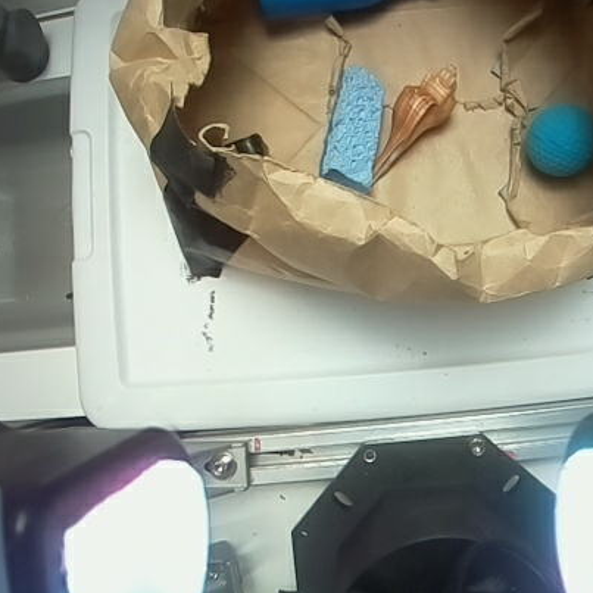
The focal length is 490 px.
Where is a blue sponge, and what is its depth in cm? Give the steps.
Position in the image: (350, 155)
Edges: (331, 123), (379, 133)
Apparent size = √((379 − 331)² + (133 − 123)²) = 49 px
True size ≈ 2.7 cm
Distance = focal length × true size / apparent size = 490 × 2.7 / 49 = 27.0 cm
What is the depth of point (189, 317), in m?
0.282
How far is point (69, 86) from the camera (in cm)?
30.6
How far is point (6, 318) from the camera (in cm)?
31.2
